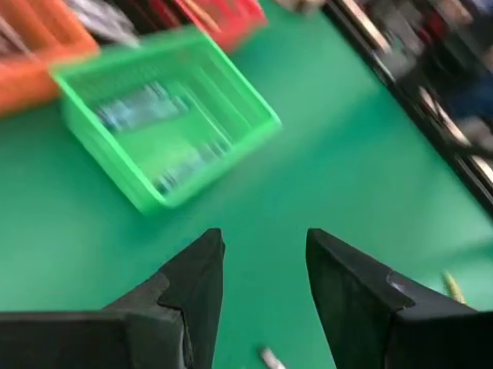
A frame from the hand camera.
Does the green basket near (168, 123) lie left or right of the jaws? For the green basket near (168, 123), it's left.
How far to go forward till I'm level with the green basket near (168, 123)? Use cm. 21.1 centimeters from the fingertips.
